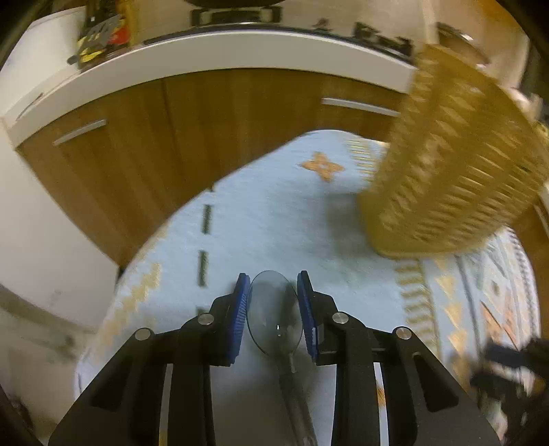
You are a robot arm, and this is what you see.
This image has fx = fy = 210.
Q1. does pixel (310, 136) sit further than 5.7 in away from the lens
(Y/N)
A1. Y.

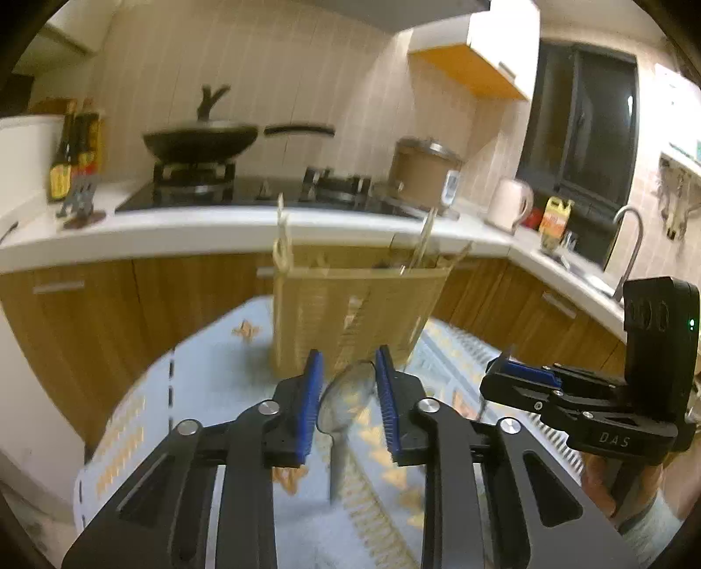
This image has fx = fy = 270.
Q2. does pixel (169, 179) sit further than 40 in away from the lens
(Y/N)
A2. N.

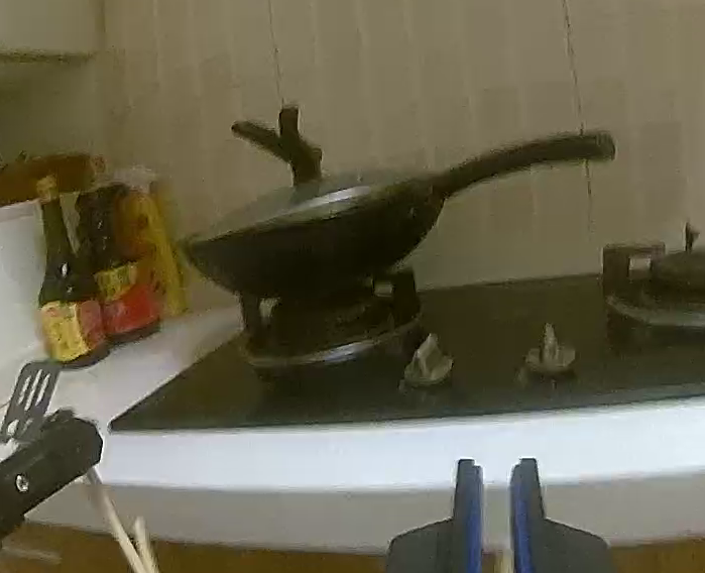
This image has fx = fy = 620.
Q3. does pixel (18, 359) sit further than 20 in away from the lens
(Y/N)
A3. Y.

